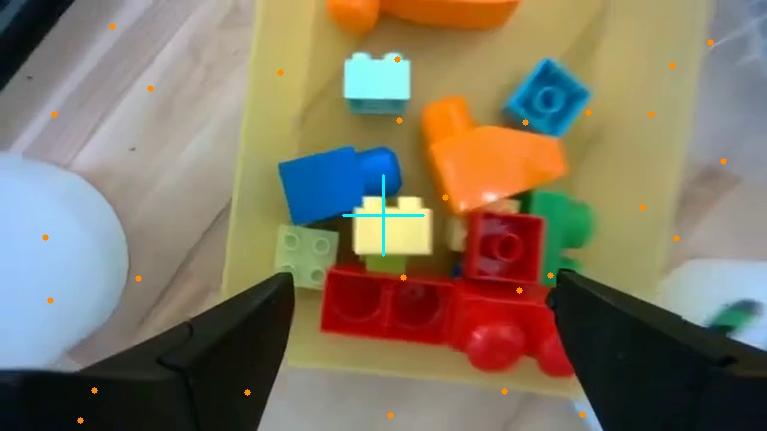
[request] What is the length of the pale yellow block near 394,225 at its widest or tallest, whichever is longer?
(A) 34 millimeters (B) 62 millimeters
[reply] A
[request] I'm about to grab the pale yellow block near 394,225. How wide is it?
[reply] 20 millimeters
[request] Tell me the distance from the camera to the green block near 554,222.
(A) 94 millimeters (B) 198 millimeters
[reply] B
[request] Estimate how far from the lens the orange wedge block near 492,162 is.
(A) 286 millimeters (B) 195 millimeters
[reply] B
